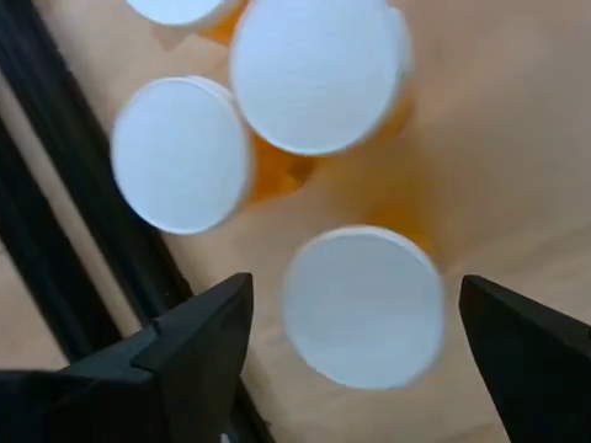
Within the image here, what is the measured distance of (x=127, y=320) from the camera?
0.225m

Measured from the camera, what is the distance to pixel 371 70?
94mm

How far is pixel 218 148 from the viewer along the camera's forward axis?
0.113m

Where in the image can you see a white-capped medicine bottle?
(362,305)

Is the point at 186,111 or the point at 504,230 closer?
the point at 186,111

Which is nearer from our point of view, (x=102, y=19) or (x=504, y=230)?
(x=504, y=230)

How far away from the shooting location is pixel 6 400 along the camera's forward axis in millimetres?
36

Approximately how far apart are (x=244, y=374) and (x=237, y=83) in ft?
0.508

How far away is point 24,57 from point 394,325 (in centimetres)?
22.0

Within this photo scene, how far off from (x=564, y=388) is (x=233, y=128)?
0.312 feet

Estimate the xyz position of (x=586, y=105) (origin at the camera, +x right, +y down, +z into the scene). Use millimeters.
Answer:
(105, -42, 135)

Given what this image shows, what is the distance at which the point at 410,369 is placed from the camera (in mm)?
102

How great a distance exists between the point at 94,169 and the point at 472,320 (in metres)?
0.188

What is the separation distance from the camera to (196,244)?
0.204 m

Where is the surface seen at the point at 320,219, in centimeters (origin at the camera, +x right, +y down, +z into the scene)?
(1.2, -0.1, 18.0)

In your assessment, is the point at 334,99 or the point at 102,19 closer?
the point at 334,99

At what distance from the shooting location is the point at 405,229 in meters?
0.167

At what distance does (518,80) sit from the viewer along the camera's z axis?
0.142 m
